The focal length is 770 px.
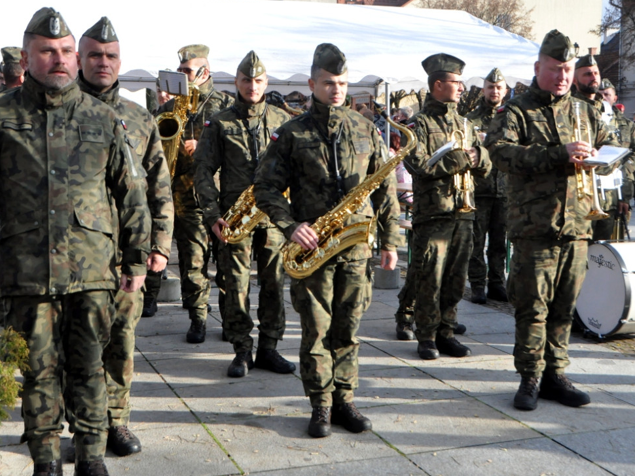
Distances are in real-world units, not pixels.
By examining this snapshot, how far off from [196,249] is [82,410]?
327 centimetres

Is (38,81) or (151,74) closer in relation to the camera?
(38,81)

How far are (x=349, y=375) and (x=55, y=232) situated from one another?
1971 millimetres

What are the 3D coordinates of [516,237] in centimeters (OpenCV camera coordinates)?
(130, -1, 505)

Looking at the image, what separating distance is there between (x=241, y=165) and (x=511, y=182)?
203 centimetres

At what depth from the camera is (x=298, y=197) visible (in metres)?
4.66

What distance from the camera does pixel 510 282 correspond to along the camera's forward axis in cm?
515

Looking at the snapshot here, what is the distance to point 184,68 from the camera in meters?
6.93

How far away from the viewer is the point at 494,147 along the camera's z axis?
16.2 ft

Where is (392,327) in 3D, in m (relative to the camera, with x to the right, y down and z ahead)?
(0.70, 0.84, 7.17)

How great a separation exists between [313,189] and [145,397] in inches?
74.5

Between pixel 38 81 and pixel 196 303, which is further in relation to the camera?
pixel 196 303

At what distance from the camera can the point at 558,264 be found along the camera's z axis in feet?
16.4

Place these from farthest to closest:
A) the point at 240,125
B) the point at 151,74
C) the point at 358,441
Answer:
1. the point at 151,74
2. the point at 240,125
3. the point at 358,441

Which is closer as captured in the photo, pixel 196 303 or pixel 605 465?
pixel 605 465

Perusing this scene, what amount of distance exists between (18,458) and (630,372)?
169 inches

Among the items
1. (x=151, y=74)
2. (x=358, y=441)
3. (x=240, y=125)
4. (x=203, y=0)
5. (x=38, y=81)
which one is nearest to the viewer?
(x=38, y=81)

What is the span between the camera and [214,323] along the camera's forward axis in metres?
7.40

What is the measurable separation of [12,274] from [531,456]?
2.83m

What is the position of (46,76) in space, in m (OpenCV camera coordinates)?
(-1.22, -0.73, 3.47)

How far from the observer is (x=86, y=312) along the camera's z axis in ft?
11.9

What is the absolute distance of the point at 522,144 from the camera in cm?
503

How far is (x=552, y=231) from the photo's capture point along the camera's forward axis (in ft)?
16.0
